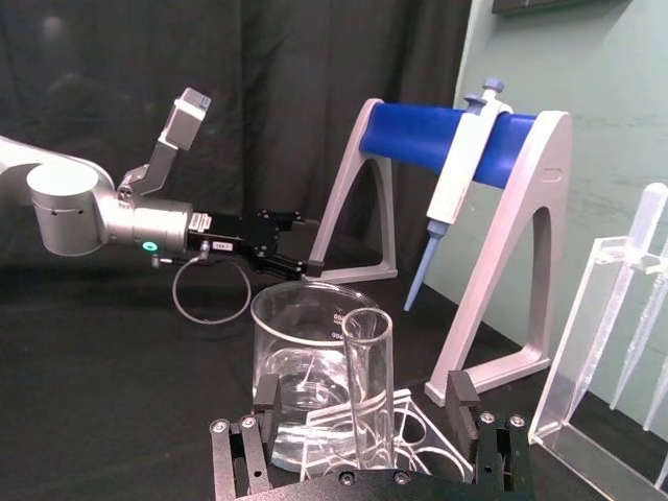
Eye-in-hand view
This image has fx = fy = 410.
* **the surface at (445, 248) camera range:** 41.6 in.
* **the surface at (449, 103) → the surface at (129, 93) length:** 26.8 in.
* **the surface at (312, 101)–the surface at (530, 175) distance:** 25.2 in.
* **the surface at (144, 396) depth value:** 14.5 in.
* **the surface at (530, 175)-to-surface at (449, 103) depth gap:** 24.2 in.
